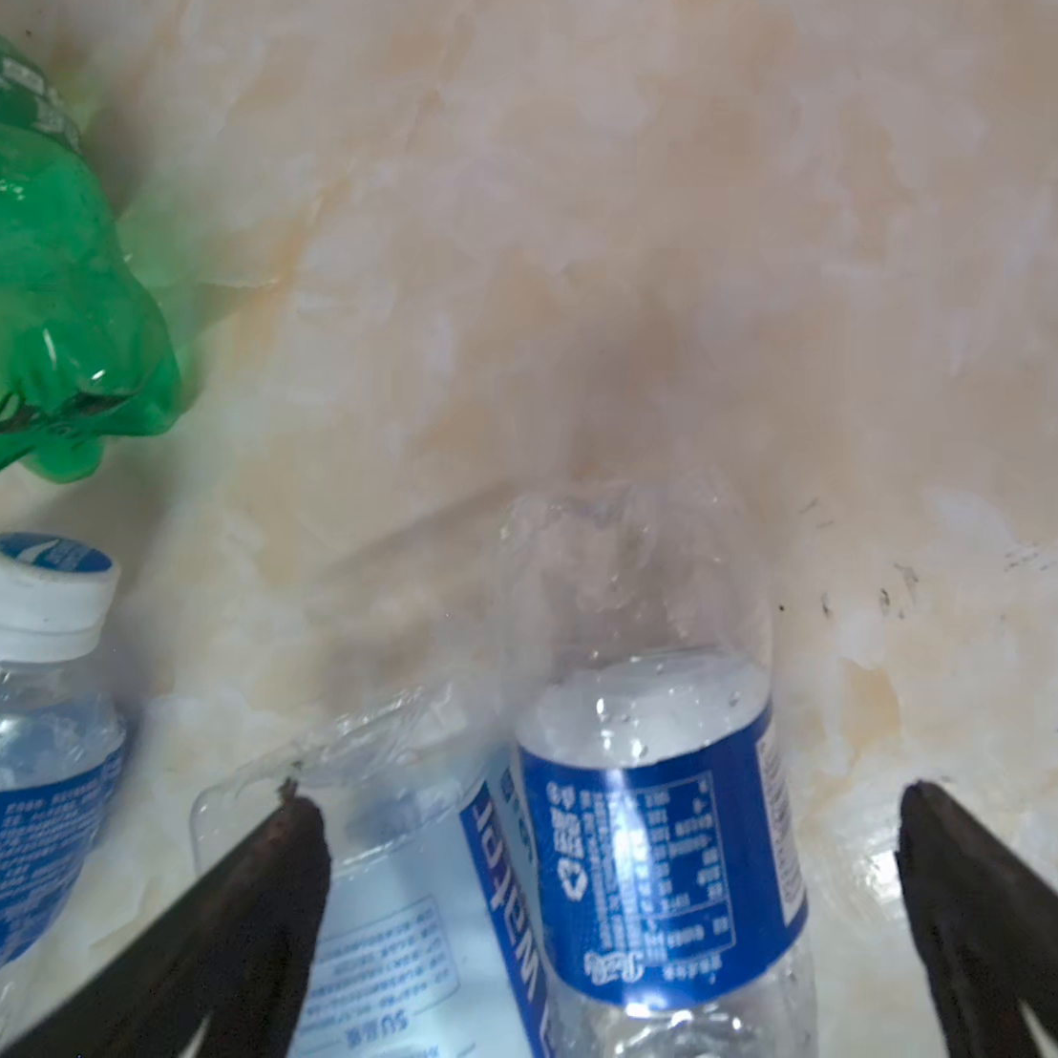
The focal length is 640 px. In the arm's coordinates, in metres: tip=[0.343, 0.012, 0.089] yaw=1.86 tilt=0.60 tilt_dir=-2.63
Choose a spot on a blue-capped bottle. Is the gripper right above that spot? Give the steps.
Blue-capped bottle: at (671, 888)
Going straight down, the gripper lands at: (622, 765)
Gap right in the image ≈ 0.009 m
Gap up in the image ≈ -0.020 m
Image right, in the arm's axes = (cos(yaw), sin(yaw)) = (cos(1.86), sin(1.86)) = (-0.285, 0.958)
Image up, in the arm's axes = (-sin(yaw), cos(yaw)) = (-0.958, -0.285)
Move = gap right × image right + gap up × image up = 0.009 × (-0.285, 0.958) + (-0.020) × (-0.958, -0.285) = (0.017, 0.014) m
Goal = tip + move = (0.343, 0.012) + (0.017, 0.014) = (0.360, 0.026) m
Distance to move = √(0.017² + 0.014²) = 0.022 m
Lined up (within 0.02 m)? 0.022 ≥ 0.02, so no
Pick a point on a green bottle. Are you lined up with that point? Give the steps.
Green bottle: at (10, 348)
Going straight down, the gripper lands at: (622, 765)
Gap right in the image ≈ -0.139 m
Gap up in the image ≈ 0.079 m
Image right, in the arm's axes = (cos(yaw), sin(yaw)) = (cos(1.86), sin(1.86)) = (-0.285, 0.958)
Image up, in the arm's axes = (-sin(yaw), cos(yaw)) = (-0.958, -0.285)
Move = gap right × image right + gap up × image up = -0.139 × (-0.285, 0.958) + 0.079 × (-0.958, -0.285) = (-0.036, -0.156) m
Goal = tip + move = (0.343, 0.012) + (-0.036, -0.156) = (0.307, -0.144) m
Distance to move = √((-0.036)² + (-0.156)²) = 0.160 m
Lined up (within 0.02 m)? 0.160 ≥ 0.02, so no
